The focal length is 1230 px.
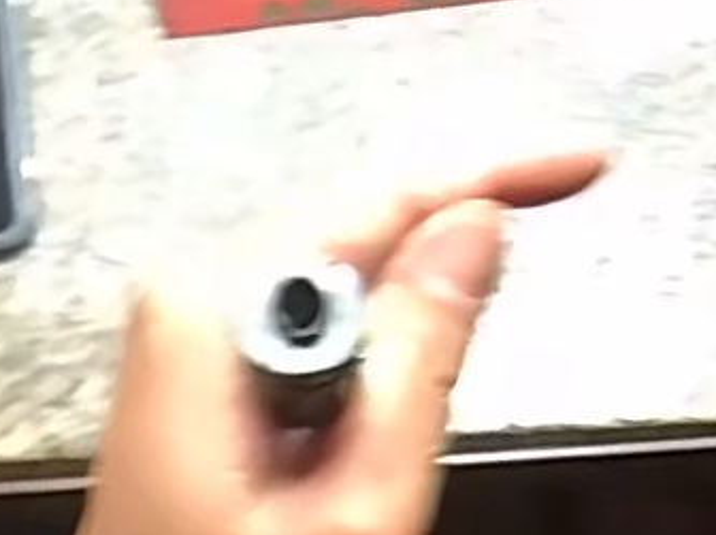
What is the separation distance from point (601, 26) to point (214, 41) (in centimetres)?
13.3

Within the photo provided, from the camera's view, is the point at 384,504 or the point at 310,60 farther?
the point at 310,60

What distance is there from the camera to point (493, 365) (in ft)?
1.209

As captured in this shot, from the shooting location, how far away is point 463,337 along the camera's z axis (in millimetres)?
202

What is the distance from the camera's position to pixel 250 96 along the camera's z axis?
412 mm

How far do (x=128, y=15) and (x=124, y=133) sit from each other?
1.83 inches

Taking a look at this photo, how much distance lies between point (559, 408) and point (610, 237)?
0.186 feet

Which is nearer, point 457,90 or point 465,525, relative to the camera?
point 457,90

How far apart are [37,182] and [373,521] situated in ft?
0.812

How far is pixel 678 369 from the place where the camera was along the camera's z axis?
0.365 m

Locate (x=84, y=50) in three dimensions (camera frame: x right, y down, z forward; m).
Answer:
(-0.095, -0.075, 0.422)

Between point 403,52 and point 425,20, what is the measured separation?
0.046 ft

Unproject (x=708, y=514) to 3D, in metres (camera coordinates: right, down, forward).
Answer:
(0.270, 0.190, 0.946)

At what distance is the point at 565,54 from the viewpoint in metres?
0.412

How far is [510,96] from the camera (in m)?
0.407

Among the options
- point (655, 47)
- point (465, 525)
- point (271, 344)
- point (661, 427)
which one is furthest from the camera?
point (465, 525)

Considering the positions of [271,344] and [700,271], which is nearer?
[271,344]

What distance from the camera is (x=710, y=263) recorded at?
1.234 ft

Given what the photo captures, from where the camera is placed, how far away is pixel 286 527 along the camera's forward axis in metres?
0.185

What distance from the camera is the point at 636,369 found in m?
0.366

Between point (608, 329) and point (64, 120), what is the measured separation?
7.49 inches

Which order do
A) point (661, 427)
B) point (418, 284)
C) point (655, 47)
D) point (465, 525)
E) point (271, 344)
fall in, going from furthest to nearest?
point (465, 525)
point (655, 47)
point (661, 427)
point (418, 284)
point (271, 344)

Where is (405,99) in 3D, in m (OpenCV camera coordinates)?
(0.016, -0.057, 0.410)
